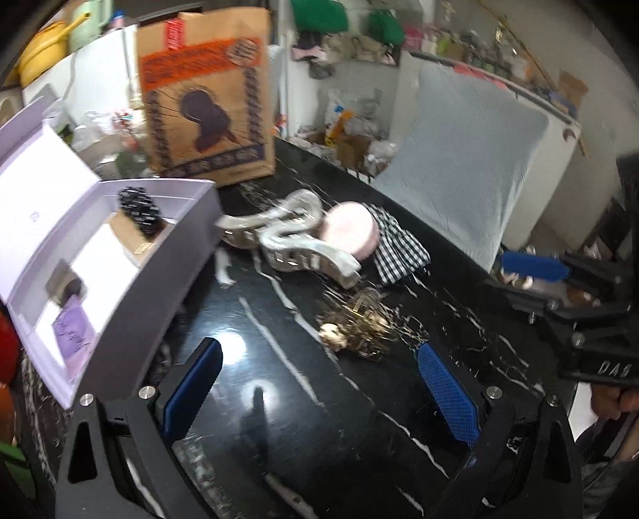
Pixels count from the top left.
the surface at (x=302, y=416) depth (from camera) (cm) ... 13.7
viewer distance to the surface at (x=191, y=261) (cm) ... 19.2
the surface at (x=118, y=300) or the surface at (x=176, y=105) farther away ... surface at (x=176, y=105)
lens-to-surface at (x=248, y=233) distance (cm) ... 20.3
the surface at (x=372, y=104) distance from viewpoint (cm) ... 173.2
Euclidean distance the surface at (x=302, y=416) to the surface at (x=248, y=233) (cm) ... 15.0
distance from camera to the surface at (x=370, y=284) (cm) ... 20.5
